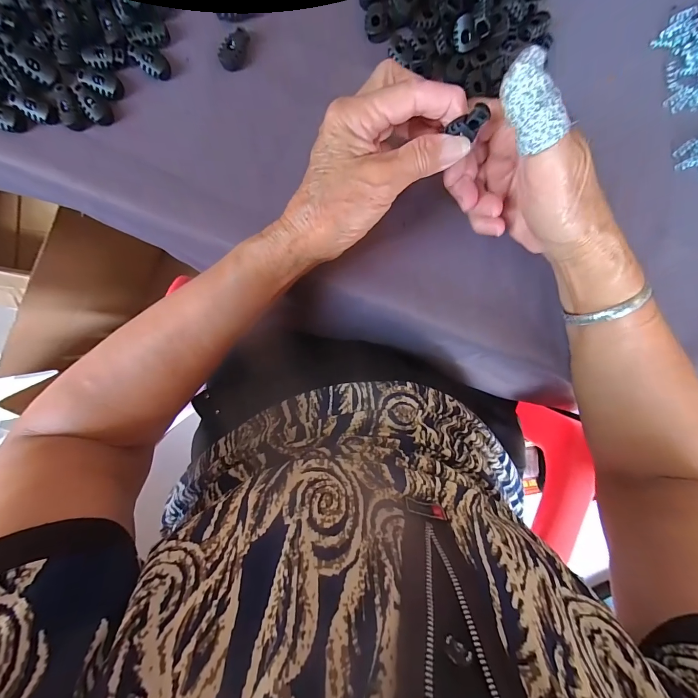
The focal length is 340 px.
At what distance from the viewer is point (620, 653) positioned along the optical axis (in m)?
0.164

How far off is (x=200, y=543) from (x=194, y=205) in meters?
0.236

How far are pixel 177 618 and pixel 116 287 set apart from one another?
652mm

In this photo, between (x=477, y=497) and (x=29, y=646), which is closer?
(x=29, y=646)

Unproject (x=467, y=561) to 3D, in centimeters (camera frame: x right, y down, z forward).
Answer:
(6.4, 11.4, 18.4)

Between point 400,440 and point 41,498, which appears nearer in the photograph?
point 41,498

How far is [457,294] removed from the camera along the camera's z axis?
0.291 m

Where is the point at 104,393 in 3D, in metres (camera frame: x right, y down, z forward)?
(-0.161, 0.029, 0.226)

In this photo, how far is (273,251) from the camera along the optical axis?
215mm

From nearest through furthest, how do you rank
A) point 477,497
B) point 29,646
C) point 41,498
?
point 29,646, point 41,498, point 477,497

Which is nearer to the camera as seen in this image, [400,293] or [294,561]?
[294,561]

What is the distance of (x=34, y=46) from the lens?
243 mm

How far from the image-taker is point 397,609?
0.153 metres

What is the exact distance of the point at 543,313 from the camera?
0.962 feet

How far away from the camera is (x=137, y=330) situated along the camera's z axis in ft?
0.758

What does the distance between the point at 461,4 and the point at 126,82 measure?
0.253 m

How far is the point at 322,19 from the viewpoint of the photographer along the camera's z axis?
0.261m

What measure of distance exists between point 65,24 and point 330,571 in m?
0.385

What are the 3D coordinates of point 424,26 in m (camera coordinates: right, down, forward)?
(0.058, -0.247, 0.263)

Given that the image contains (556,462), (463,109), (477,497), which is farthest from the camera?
(556,462)

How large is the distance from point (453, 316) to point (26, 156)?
354mm

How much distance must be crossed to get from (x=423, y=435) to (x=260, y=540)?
149 millimetres

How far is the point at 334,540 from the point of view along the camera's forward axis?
0.172m
